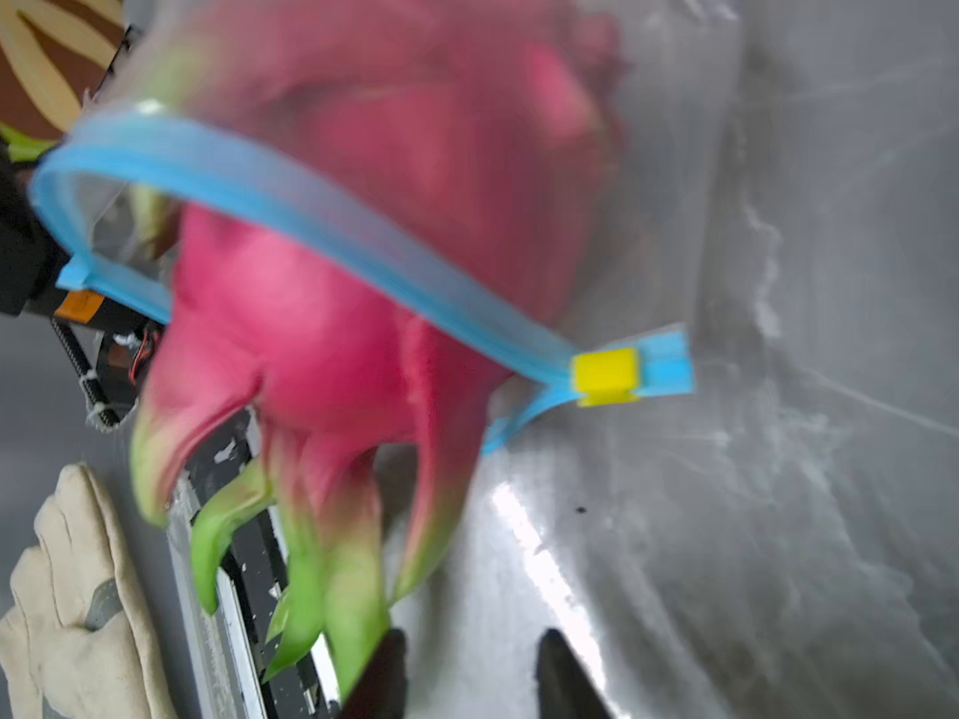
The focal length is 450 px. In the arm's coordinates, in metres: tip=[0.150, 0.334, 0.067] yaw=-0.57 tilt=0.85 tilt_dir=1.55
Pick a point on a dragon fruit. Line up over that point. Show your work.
Dragon fruit: at (440, 104)
Spot straight below the gripper: (561, 607)
Error right in the image ≈ 0.015 m, after correcting for the viewing angle (in raw pixels, the point is left of the landing spot)
Error up in the image ≈ 0.094 m
Image right, in the arm's axes = (cos(yaw), sin(yaw)) = (cos(-0.57), sin(-0.57)) = (0.842, -0.540)
Image up, in the arm's axes = (-sin(yaw), cos(yaw)) = (0.540, 0.842)
Move = error right * image right + error up * image up = 0.015 * (0.842, -0.540) + 0.094 * (0.540, 0.842) = (0.063, 0.071) m
Goal = tip + move = (0.150, 0.334) + (0.063, 0.071) = (0.213, 0.405) m
Distance to move = sqrt(0.063^2 + 0.071^2) = 0.095 m
Lined up already (within 0.02 m)? 0.095 >= 0.02, so no
